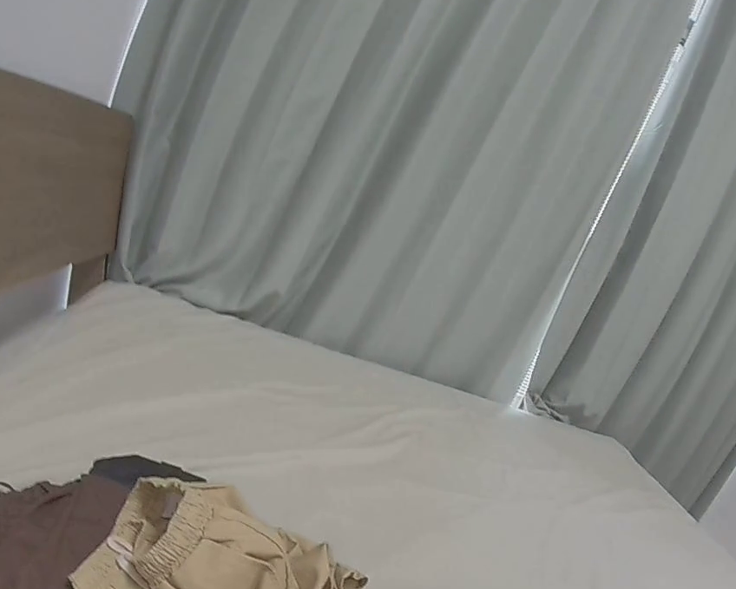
the surface at (147,234) observed depth (metres) ... 1.32
the surface at (244,245) observed depth (metres) ... 1.37
the surface at (282,572) observed depth (metres) ... 0.36
the surface at (632,250) observed depth (metres) ... 1.46
the surface at (86,369) observed depth (metres) ... 0.77
the surface at (143,166) observed depth (metres) ... 1.25
